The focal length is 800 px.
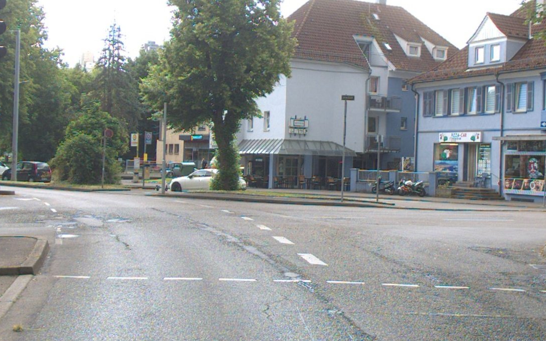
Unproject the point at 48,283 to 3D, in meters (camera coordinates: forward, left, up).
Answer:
(9.61, 2.67, -1.27)

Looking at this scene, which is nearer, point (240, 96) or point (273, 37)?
point (273, 37)

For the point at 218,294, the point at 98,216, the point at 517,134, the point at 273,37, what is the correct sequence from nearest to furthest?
1. the point at 218,294
2. the point at 98,216
3. the point at 273,37
4. the point at 517,134

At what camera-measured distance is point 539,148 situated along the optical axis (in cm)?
4515

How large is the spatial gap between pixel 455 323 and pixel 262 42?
2677 centimetres

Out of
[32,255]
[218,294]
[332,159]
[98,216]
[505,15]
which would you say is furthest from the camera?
[332,159]

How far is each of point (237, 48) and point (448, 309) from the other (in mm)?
27829

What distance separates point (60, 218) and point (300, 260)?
967cm

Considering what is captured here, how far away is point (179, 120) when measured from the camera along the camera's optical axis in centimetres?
3848

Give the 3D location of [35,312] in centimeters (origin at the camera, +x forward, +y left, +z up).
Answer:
(773, 227, -130)

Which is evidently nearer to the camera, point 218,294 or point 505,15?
point 218,294

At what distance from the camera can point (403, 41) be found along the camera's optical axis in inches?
2461

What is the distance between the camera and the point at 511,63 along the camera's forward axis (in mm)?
47258

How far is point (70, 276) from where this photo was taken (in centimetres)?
1029

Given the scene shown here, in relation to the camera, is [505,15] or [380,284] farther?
[505,15]

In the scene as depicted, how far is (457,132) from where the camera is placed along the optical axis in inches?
2005

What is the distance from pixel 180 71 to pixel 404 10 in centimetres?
3637

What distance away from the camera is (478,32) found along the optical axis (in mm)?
50047

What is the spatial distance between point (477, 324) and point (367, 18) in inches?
2283

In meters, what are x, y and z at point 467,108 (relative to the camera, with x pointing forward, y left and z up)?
(50.52, -12.28, 3.75)

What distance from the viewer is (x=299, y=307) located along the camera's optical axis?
847 centimetres

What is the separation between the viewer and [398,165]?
61614 millimetres

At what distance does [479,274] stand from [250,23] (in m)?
24.6
